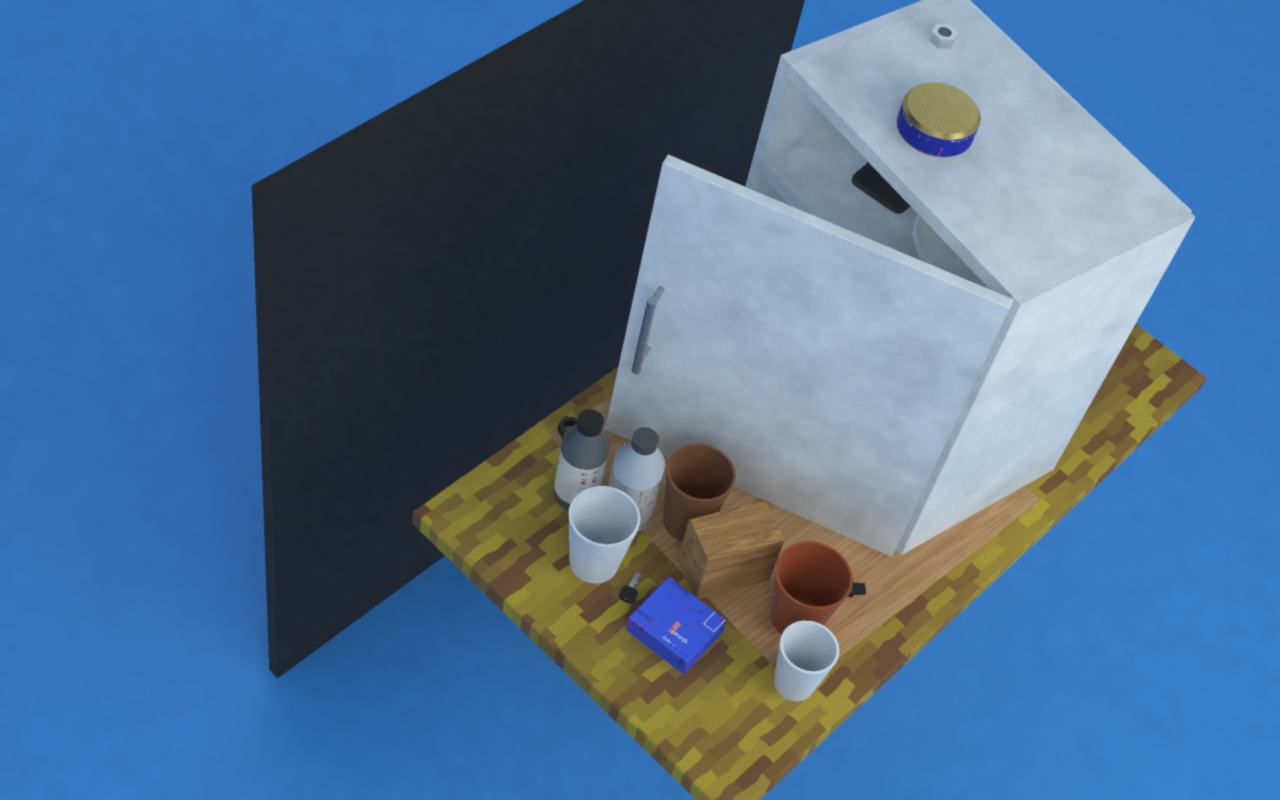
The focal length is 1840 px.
Between the point at (1250,764) and the can @ (938,119), the one lying at greater depth is the point at (1250,764).
As the crow flies, the point at (631,280) to the nut @ (943,36) is 0.89 metres.
The cup @ (809,584) sits 2.14 metres from the camera.
In camera coordinates, the nut @ (943,36) has a depth of 2.05 metres.
The camera sees the key @ (630,590) at a depth of 2.13 metres.
The estimated depth of the point at (631,280) from the camera is 2.84 metres.
Comparing how far the point at (601,675) and the point at (446,689) are from the camera, the nearer is the point at (601,675).
The z-distance from the camera to the point at (831,557) is 2.09 metres.
